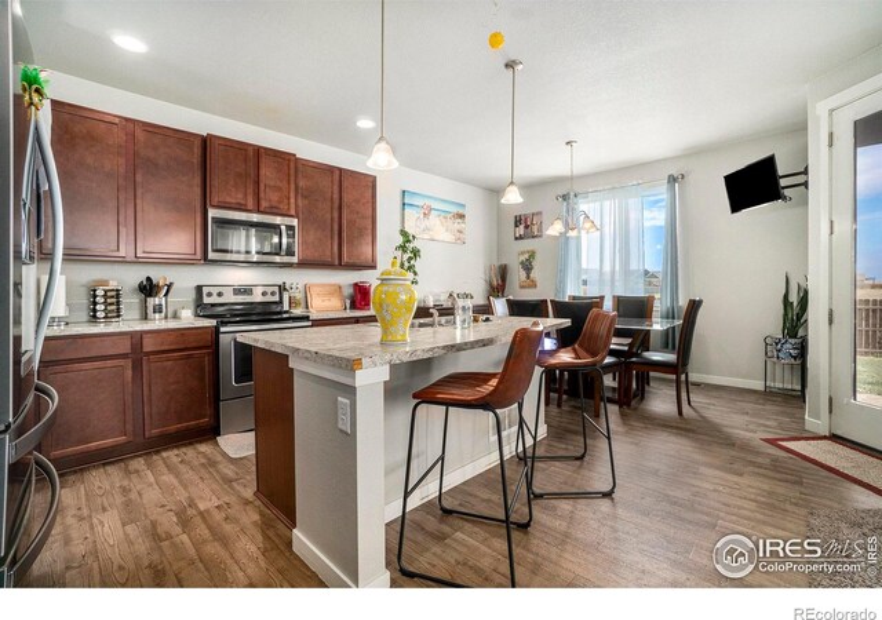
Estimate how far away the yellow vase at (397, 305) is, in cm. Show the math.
Edges: (394, 256), (394, 343)
True span: about 34.5 cm
Span in the image = 343 - 256 = 87 px
Focal length: about 400 px
Depth = focal length * true span / span in the image = 400 * 34.5 / 87 = 158.6 cm
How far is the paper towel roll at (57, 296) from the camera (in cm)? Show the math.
Edges: (60, 275), (62, 317)
True span: about 28.4 cm
Span in the image = sqrt((62 - 60)^2 + (317 - 275)^2) = 42 px
Depth = focal length * true span / span in the image = 400 * 28.4 / 42 = 270.5 cm
